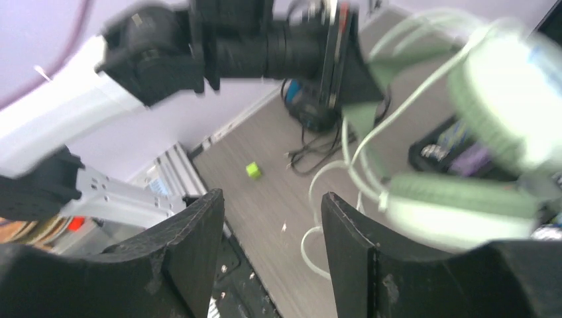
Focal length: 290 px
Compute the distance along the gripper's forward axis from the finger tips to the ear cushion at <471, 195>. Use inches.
1.0 in in the pointing direction.

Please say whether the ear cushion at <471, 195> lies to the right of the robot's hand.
yep

